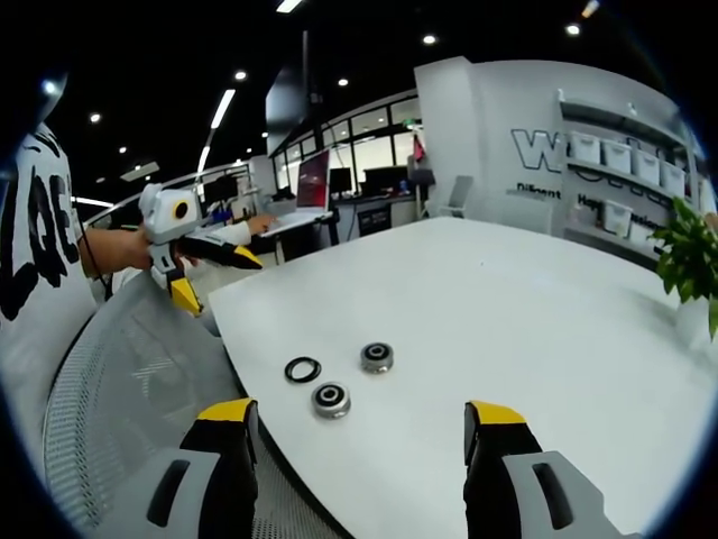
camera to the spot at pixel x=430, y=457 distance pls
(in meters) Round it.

0.17

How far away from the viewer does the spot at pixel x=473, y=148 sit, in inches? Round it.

67

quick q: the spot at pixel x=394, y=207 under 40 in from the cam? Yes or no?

no

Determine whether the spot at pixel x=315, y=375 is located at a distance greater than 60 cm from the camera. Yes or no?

no

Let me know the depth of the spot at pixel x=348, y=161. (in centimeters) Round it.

355

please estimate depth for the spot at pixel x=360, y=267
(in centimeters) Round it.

58

